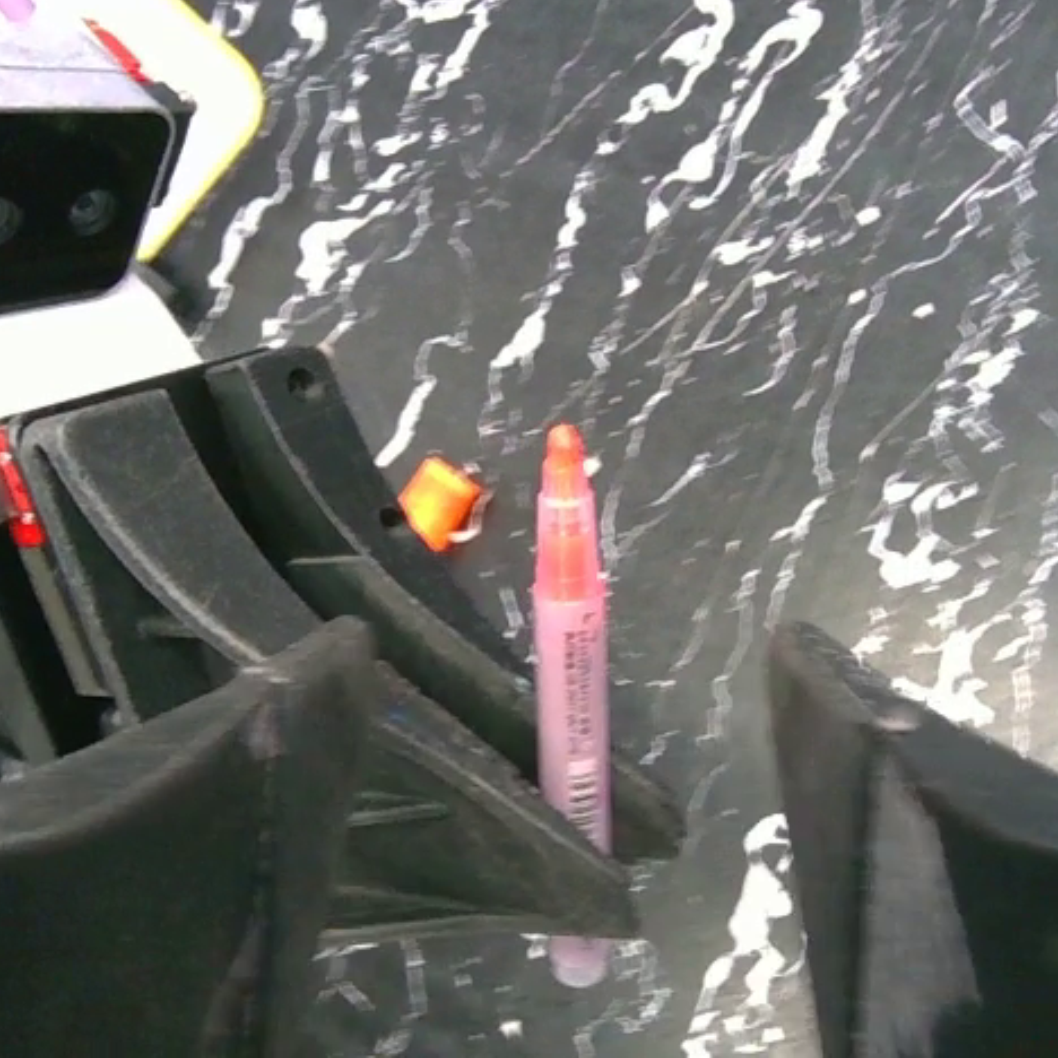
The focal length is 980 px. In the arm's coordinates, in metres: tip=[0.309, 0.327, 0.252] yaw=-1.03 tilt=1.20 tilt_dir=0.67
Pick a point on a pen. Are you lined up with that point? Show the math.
Pen: at (570, 593)
Where the gripper would land if lowered vertically: (569, 644)
Offset right in the image: about 0.002 m
Offset up in the image: about 0.007 m
Image right, in the arm's axes = (cos(yaw), sin(yaw)) = (cos(-1.03), sin(-1.03)) = (0.515, -0.857)
Image up, in the arm's axes = (-sin(yaw), cos(yaw)) = (0.857, 0.515)
Move = offset right * image right + offset up * image up = 0.002 * (0.515, -0.857) + 0.007 * (0.857, 0.515) = (0.007, 0.002) m
New position = tip + move = (0.309, 0.327) + (0.007, 0.002) = (0.316, 0.329) m
Distance to move = sqrt(0.007^2 + 0.002^2) = 0.007 m
Lined up (within 0.02 m)? 0.007 < 0.02, so yes
